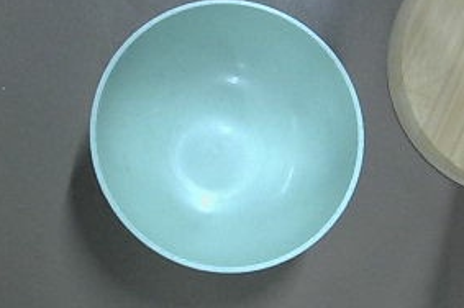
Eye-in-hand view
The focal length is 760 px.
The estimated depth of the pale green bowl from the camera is 41 centimetres.
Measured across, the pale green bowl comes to 13 centimetres.
